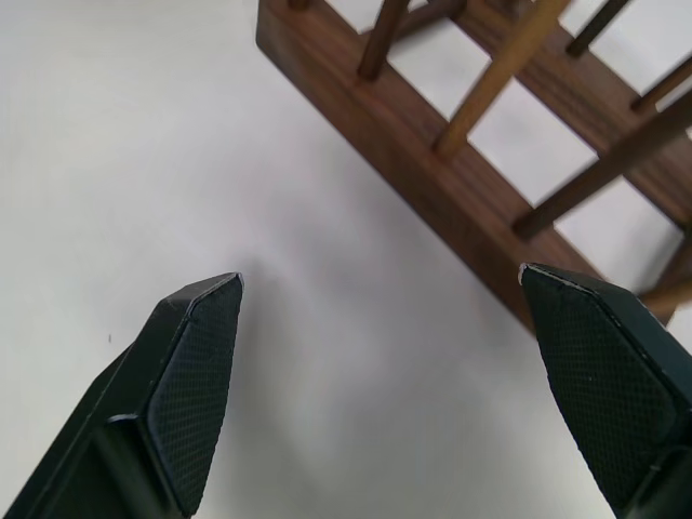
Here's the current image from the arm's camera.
1. Point <323, 260> or point <615, 154>, which one's closer?
point <615, 154>
2. Is the gap between the camera and point <72, 236> smaller than 7.2 centimeters?
no
3. What's the z-distance of point <390, 247> from the camera?
13.7 centimeters
4. Is point <310, 120> less than 7 centimeters from the camera?
no
